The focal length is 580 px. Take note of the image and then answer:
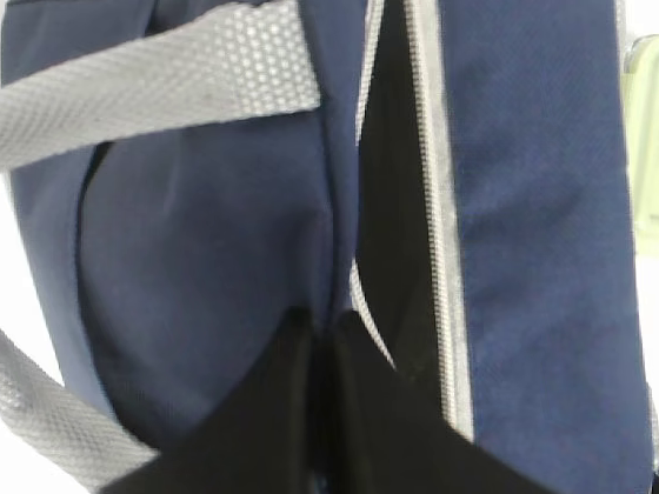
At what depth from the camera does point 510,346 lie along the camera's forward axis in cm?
15.6

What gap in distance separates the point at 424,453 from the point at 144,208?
101mm

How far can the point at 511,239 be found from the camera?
15.3cm

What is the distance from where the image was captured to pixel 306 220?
0.115 metres

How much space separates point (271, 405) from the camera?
3.16 inches

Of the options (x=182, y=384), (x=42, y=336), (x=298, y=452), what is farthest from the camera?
(x=42, y=336)

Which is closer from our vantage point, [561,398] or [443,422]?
[443,422]

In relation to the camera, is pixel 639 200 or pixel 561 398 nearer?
pixel 561 398

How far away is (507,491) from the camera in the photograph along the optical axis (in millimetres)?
61

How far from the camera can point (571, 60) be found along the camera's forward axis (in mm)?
149

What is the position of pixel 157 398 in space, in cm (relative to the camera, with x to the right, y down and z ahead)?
(-4.6, 4.1, 15.6)

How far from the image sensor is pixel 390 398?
0.084m

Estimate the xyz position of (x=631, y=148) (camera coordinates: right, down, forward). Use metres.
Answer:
(0.194, -0.063, 0.379)

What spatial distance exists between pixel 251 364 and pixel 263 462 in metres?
0.066

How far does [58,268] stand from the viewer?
7.35 inches

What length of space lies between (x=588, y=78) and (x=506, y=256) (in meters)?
0.051

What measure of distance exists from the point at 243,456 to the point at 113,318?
0.108 m

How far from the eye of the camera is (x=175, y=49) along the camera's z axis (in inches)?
4.20

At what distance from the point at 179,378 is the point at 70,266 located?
2.27 inches

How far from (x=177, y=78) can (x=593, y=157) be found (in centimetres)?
11.0

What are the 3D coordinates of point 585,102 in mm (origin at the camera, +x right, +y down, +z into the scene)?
(66, -37, 152)

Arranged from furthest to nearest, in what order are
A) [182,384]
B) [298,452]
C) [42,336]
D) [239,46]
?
[42,336] → [182,384] → [239,46] → [298,452]
